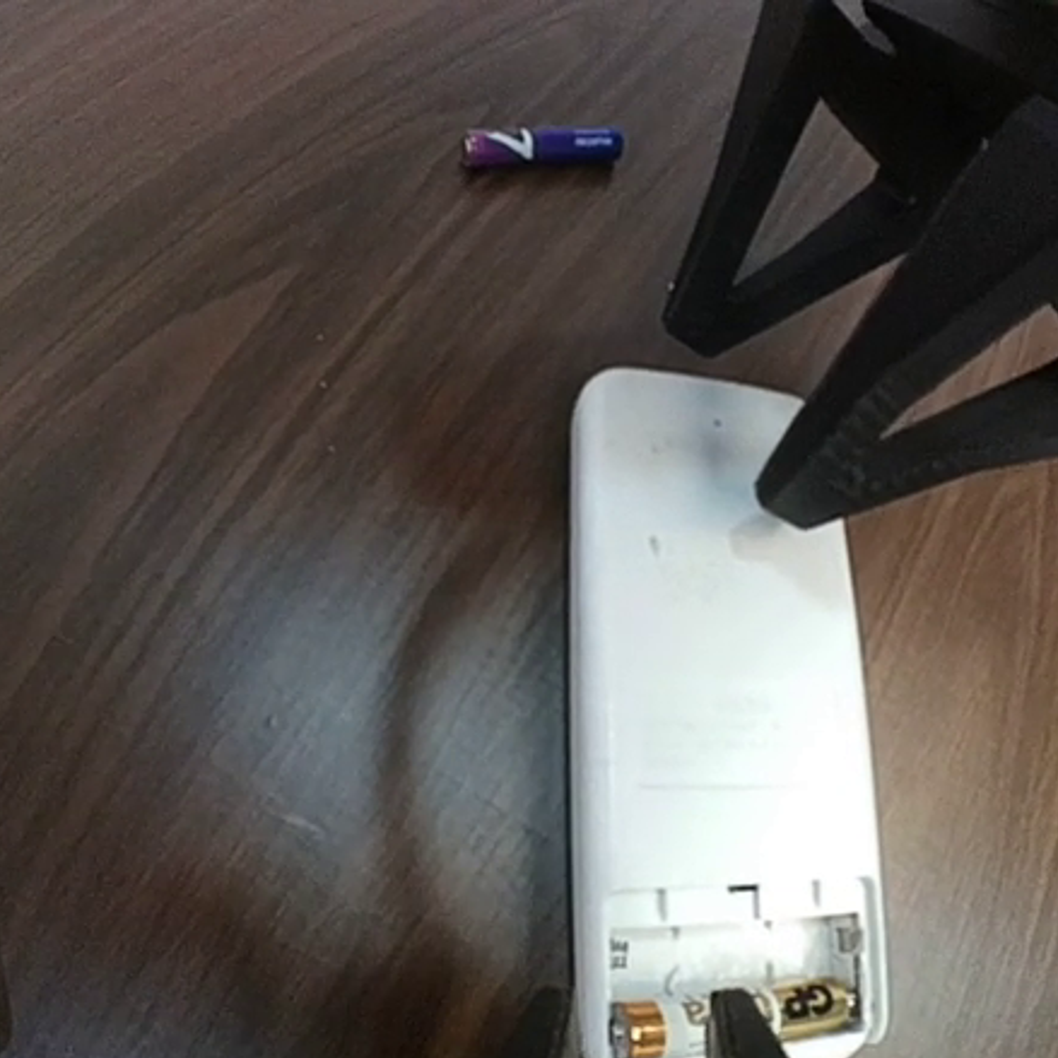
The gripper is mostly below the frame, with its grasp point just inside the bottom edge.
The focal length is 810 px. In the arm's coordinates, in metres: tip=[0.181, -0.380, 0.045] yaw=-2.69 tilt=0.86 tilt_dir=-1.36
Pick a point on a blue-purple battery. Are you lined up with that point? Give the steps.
Blue-purple battery: at (488, 145)
Where the gripper would land, going straight down: (599, 1004)
Gap right in the image ~ -0.034 m
Gap up in the image ~ 0.190 m
Image right, in the arm's axes = (cos(yaw), sin(yaw)) = (cos(-2.69), sin(-2.69)) = (-0.900, -0.436)
Image up, in the arm's axes = (-sin(yaw), cos(yaw)) = (0.436, -0.900)
Move = gap right * image right + gap up * image up = -0.034 * (-0.900, -0.436) + 0.190 * (0.436, -0.900) = (0.113, -0.156) m
New position = tip + move = (0.181, -0.380) + (0.113, -0.156) = (0.294, -0.536) m
Distance to move = sqrt(0.113**2 + (-0.156)**2) = 0.193 m
Lined up (within 0.02 m)? 0.193 >= 0.02, so no
